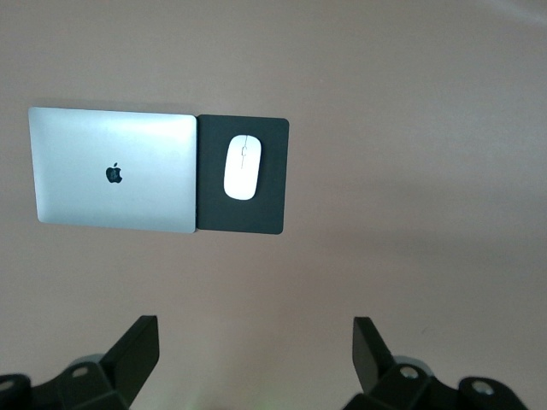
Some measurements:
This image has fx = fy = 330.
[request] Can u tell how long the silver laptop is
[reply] I'd say 305 millimeters.
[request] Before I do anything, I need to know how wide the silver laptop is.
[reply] I'd estimate 209 millimeters.
